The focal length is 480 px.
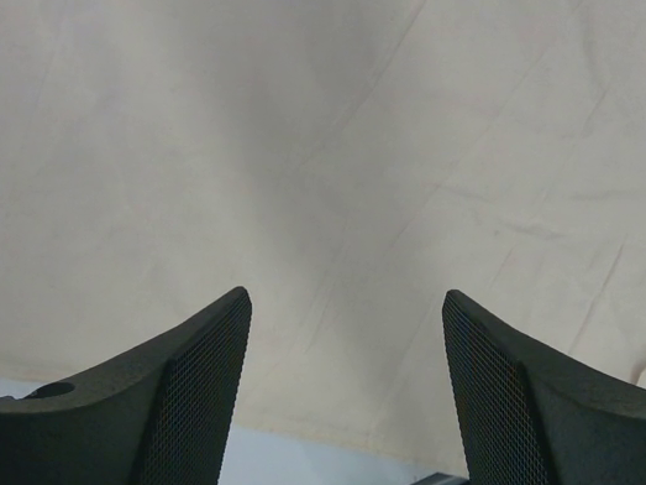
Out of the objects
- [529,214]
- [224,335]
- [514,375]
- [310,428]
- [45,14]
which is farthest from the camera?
[310,428]

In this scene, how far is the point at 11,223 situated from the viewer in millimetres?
308

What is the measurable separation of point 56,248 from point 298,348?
0.557 ft

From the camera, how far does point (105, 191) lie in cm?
30.7

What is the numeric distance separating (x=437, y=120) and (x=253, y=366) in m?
0.209

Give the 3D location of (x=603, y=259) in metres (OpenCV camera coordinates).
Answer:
(0.204, 0.012, 0.337)

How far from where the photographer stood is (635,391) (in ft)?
0.243

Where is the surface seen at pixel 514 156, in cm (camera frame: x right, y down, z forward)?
(12.9, -5.8, 31.7)

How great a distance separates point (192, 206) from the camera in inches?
12.31

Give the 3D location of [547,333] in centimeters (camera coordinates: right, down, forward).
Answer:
(16.7, 6.7, 34.8)

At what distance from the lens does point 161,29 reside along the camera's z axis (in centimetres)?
28.8

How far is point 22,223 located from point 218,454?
0.846ft

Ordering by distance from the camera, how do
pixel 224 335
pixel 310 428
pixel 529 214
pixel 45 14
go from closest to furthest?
pixel 224 335 → pixel 45 14 → pixel 529 214 → pixel 310 428

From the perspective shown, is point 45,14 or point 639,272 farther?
point 639,272

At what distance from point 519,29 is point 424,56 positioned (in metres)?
0.064

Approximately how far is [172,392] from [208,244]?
0.780 ft

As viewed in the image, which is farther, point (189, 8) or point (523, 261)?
point (523, 261)

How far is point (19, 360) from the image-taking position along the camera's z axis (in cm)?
32.9

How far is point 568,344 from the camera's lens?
35.1 centimetres

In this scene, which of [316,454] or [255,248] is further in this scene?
[316,454]

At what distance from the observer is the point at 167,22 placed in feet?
0.942

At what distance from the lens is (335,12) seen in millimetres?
291

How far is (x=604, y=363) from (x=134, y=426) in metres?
0.380
